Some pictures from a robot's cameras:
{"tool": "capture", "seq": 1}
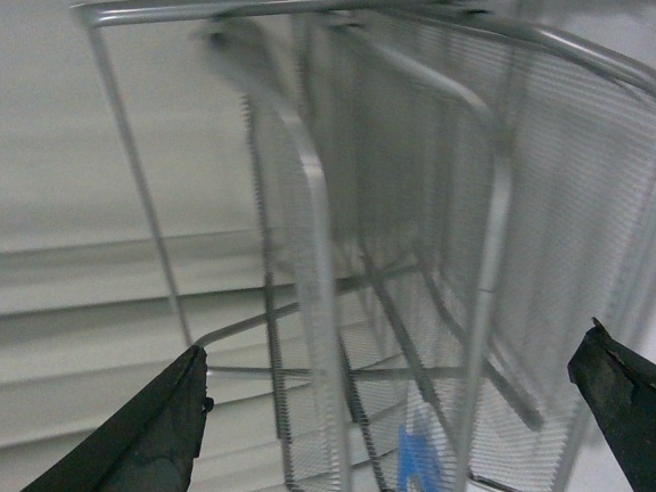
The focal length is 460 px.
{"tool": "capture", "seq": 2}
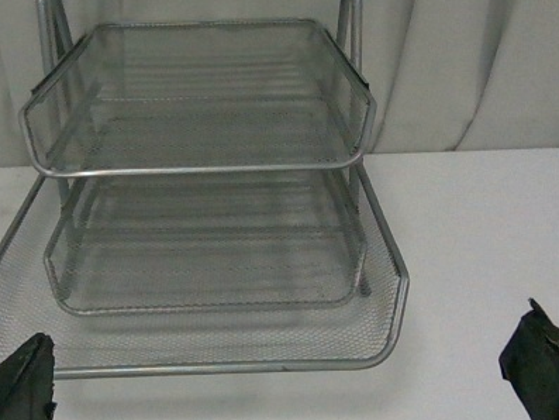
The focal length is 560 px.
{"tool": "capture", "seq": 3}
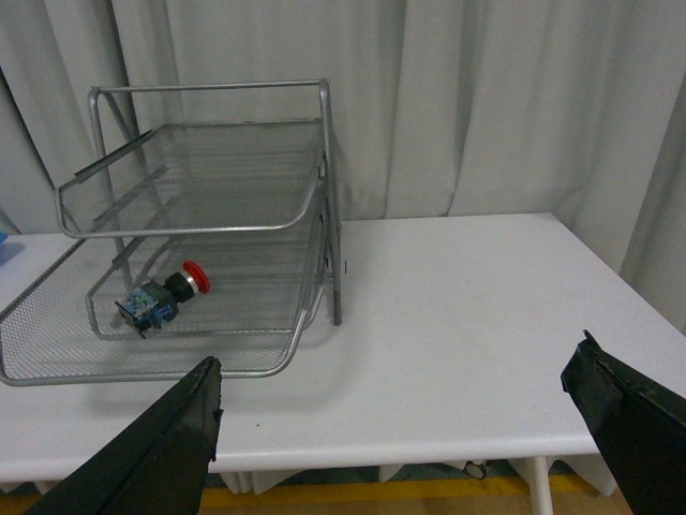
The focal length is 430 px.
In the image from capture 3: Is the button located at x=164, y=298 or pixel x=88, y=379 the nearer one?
Pixel x=88, y=379.
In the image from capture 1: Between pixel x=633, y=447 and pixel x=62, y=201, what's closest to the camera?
Pixel x=633, y=447.
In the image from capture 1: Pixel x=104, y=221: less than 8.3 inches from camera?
No.
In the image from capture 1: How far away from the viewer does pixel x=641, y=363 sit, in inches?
Around 3.2 inches.
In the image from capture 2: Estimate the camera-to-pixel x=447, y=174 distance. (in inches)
Around 28.8 inches.
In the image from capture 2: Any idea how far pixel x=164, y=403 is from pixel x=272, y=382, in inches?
Around 3.2 inches.
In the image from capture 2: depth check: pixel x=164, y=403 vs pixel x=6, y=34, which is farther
Pixel x=6, y=34.
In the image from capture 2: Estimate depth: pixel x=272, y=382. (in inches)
Around 16.7 inches.
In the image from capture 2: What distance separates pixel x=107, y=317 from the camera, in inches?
Around 18.3 inches.
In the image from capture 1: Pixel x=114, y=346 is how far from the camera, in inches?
Around 20.6 inches.
